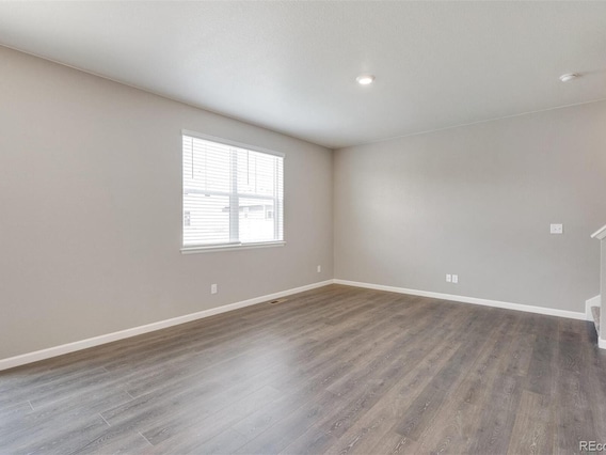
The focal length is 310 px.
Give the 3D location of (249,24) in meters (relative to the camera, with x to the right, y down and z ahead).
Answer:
(-0.39, -1.47, 2.27)

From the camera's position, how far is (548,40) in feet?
7.89

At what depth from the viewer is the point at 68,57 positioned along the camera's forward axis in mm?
2737

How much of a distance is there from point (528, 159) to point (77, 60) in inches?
202

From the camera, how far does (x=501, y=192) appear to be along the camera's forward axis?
429 cm

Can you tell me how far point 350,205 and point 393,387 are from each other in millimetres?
3962

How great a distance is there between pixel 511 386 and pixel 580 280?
7.96 feet

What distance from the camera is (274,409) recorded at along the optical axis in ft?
6.55

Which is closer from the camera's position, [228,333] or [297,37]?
[297,37]

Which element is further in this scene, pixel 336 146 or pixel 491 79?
pixel 336 146

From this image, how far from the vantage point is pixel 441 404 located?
6.68ft

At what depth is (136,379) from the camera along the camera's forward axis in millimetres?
2399

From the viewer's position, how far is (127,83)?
10.6ft

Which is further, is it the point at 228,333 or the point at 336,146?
the point at 336,146

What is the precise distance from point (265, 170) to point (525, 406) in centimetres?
399

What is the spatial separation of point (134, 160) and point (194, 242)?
1.14m

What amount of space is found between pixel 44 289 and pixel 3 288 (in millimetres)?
261

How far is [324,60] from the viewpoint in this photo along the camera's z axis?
2.75m

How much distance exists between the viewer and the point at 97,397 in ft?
7.08

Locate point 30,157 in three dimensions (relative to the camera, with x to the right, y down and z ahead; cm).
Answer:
(-232, -60, 271)

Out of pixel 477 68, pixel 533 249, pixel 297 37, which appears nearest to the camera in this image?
pixel 297 37

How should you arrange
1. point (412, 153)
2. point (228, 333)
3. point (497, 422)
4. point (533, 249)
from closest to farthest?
1. point (497, 422)
2. point (228, 333)
3. point (533, 249)
4. point (412, 153)

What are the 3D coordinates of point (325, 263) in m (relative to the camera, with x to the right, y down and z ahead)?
(0.44, 0.68, 5.98)
